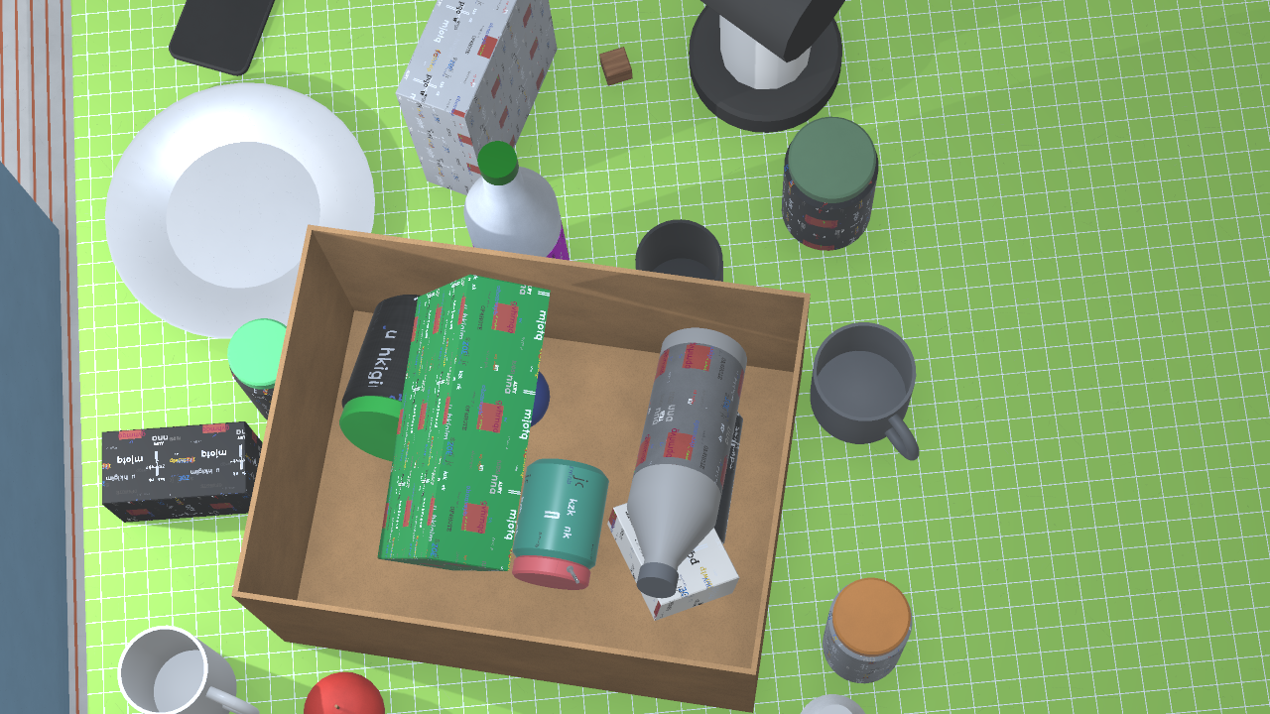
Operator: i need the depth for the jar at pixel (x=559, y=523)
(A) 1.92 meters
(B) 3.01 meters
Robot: A
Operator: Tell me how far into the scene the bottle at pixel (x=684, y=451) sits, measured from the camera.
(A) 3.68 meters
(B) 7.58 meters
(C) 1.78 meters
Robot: C
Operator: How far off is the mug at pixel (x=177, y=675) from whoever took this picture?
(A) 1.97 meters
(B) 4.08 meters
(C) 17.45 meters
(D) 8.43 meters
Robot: A
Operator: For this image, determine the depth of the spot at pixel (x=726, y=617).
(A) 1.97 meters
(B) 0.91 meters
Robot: A
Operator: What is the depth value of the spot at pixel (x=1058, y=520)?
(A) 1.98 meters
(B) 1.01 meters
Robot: A
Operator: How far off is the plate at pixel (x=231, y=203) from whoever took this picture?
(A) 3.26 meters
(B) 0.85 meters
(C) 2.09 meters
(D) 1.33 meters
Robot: C
